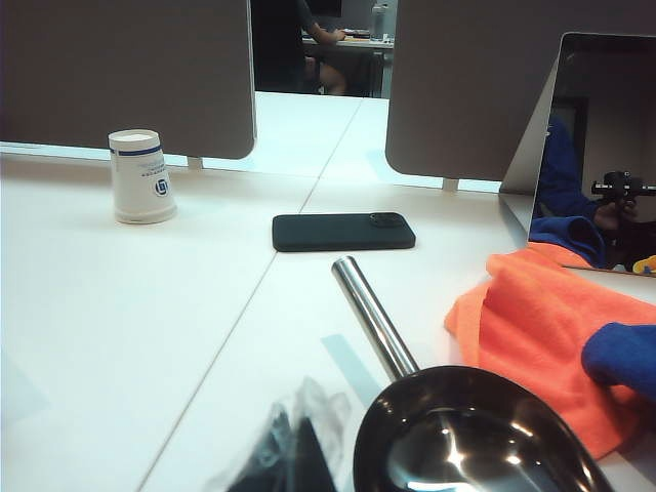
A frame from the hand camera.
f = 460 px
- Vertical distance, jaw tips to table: 161 mm
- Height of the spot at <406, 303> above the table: 0 mm
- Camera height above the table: 238 mm
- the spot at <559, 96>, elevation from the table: 165 mm
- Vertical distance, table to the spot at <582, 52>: 206 mm
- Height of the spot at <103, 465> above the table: 0 mm
